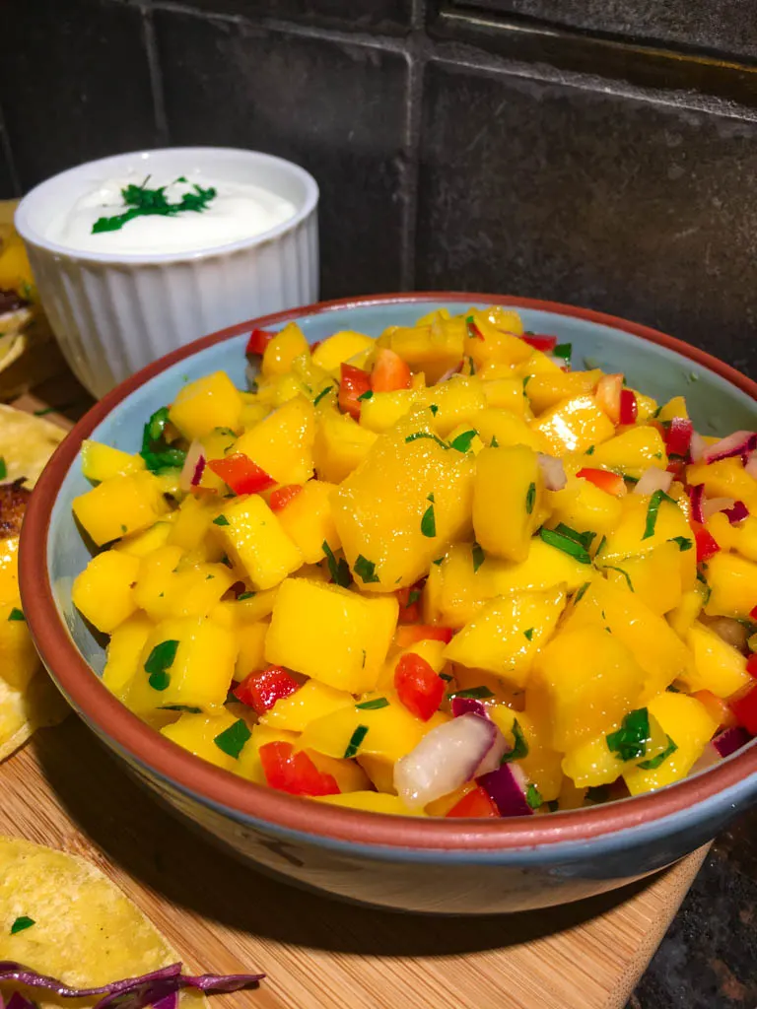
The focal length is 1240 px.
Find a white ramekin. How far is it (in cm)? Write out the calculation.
Location: (168, 285)
Opposite edges: (42, 302), (317, 222)
Size in pixels = sqrt((317 - 42)^2 + (302 - 222)^2) = 286 px
Physical size: about 7.4 cm
Distance = focal length * physical size / size in pixels = 1240 * 7.4 / 286 = 32.1 cm
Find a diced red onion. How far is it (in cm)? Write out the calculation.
Location: (447, 759)
Opposite edges: (397, 793), (495, 724)
Size in pixels = sqrt((495 - 397)^2 + (793 - 724)^2) = 120 px
Physical size: about 2.1 cm
Distance = focal length * physical size / size in pixels = 1240 * 2.1 / 120 = 21.7 cm
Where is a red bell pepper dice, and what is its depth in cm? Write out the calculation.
Location: (294, 771)
Opposite edges: (258, 751), (337, 794)
Size in pixels = sqrt((337 - 258)^2 + (794 - 751)^2) = 90 px
Physical size: about 1.6 cm
Distance = focal length * physical size / size in pixels = 1240 * 1.6 / 90 = 22.0 cm
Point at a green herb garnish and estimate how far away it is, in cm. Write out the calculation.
Location: (154, 205)
Opposite edges: (92, 225), (216, 191)
Size in pixels = sqrt((216 - 92)^2 + (225 - 191)^2) = 129 px
Physical size: about 3.5 cm
Distance = focal length * physical size / size in pixels = 1240 * 3.5 / 129 = 33.6 cm
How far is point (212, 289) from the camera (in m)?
0.316
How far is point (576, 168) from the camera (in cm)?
30.8
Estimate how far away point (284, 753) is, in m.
0.221
